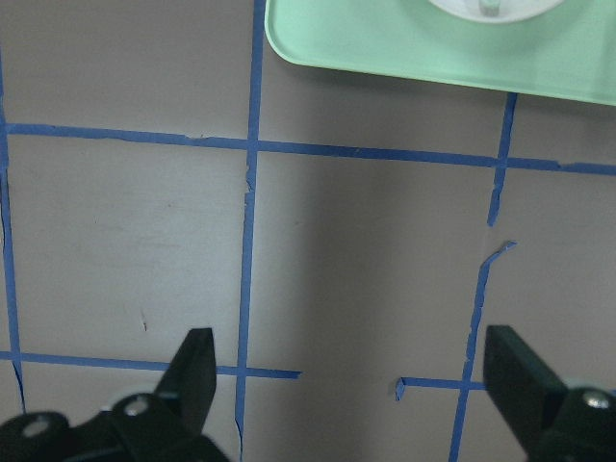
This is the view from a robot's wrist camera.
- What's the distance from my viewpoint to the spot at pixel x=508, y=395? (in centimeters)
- Depth: 13 cm.
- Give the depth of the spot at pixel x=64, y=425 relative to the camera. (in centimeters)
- Depth: 10 cm.
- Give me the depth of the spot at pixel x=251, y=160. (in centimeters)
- 43 cm or so.
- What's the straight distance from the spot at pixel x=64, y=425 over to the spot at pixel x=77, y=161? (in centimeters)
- That's roughly 39 cm.
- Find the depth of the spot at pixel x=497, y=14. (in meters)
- Depth: 0.39 m.
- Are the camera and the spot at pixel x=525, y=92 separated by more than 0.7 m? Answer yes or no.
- no
